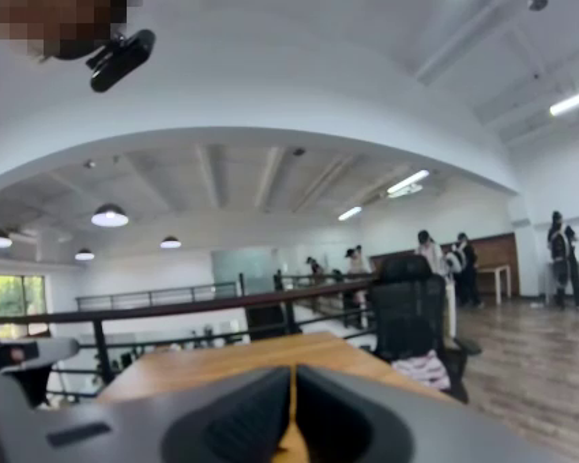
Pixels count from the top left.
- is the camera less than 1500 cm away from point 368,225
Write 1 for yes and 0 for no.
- 1
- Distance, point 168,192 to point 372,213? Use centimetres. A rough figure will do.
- I get 611 cm.
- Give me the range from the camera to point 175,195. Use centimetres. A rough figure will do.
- The camera is 572 cm from point 175,195.
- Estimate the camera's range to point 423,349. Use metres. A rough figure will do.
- 1.01 m, roughly.
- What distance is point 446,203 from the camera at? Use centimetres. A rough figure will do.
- The camera is 468 cm from point 446,203.
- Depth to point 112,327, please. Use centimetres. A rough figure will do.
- 455 cm or so.
